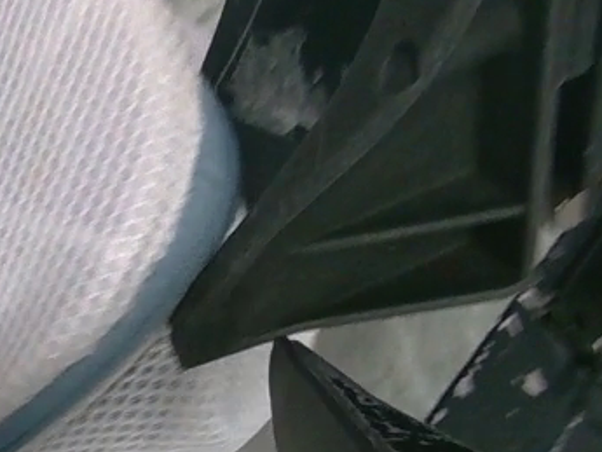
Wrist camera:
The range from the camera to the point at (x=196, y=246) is 16 centimeters.
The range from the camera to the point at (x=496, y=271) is 18 centimeters.
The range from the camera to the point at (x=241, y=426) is 20 centimeters.
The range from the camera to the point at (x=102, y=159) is 16 centimeters.
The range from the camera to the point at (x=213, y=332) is 16 centimeters.
